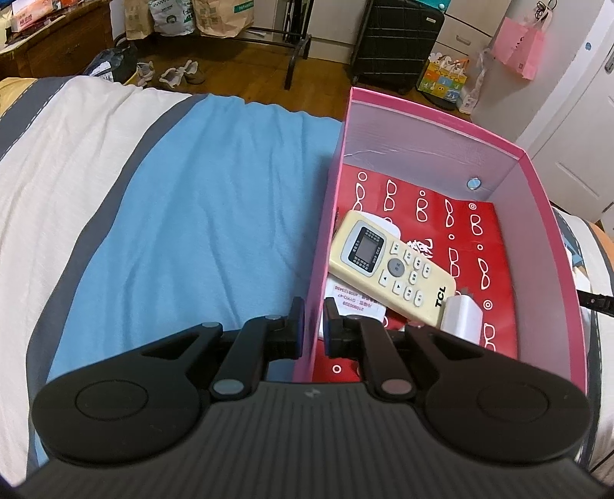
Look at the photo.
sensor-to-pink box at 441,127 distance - 250 mm
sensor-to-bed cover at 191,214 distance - 257 mm
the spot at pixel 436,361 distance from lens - 67 mm
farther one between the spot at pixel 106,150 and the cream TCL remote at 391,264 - the spot at pixel 106,150
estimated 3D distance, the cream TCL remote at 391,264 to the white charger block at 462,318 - 73 mm
